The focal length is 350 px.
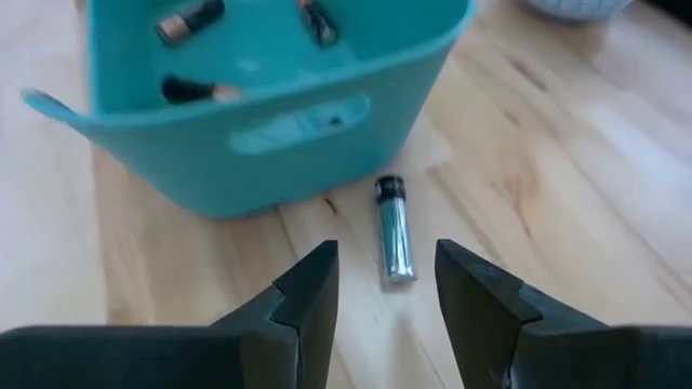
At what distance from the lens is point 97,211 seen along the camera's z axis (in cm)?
16.3

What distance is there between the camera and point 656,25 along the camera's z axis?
0.25 metres

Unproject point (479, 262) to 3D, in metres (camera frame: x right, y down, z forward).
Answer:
(0.032, 0.016, 0.087)

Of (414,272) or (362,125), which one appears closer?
(362,125)

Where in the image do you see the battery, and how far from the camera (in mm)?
(394, 228), 155 mm

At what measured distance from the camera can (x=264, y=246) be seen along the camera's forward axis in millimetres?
155

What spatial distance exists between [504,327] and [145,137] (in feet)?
0.31

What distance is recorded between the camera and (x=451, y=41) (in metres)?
0.11

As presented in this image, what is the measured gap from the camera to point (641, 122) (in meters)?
0.20

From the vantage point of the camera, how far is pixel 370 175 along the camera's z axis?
0.577 ft

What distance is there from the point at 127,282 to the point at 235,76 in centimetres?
12.8

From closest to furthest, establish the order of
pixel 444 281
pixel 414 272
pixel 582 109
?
pixel 444 281 → pixel 414 272 → pixel 582 109

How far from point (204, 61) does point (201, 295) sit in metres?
0.15

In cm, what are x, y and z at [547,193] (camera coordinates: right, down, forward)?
(9.8, -0.1, 17.2)

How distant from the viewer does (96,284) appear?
145mm

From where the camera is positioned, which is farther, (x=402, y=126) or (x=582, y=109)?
(x=582, y=109)

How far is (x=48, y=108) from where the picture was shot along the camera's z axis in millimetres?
87

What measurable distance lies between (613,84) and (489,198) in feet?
0.42
